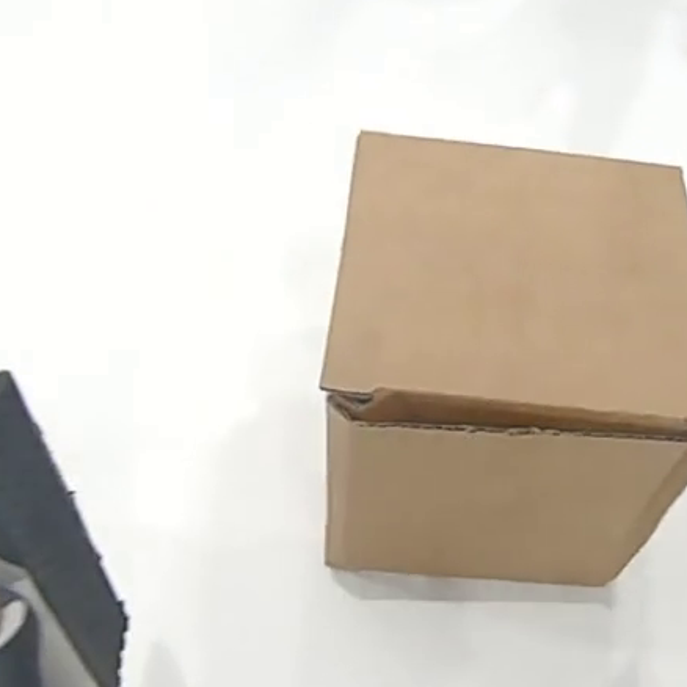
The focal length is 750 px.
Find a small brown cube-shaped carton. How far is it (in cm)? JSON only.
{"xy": [529, 391], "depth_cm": 14.6}
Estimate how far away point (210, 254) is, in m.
0.271
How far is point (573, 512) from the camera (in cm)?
17.5
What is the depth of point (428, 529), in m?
0.185
